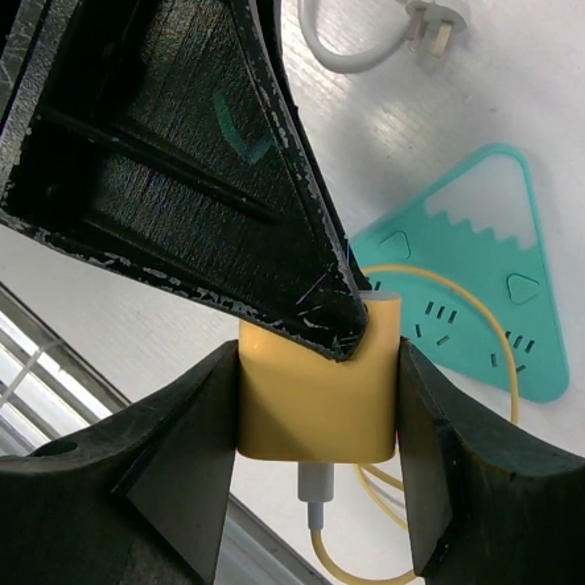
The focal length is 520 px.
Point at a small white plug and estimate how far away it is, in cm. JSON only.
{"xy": [436, 4], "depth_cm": 25.6}
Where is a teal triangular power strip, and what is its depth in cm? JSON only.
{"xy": [472, 231], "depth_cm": 25.5}
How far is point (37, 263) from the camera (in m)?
0.341
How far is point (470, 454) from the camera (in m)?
0.071
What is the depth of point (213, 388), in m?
0.111
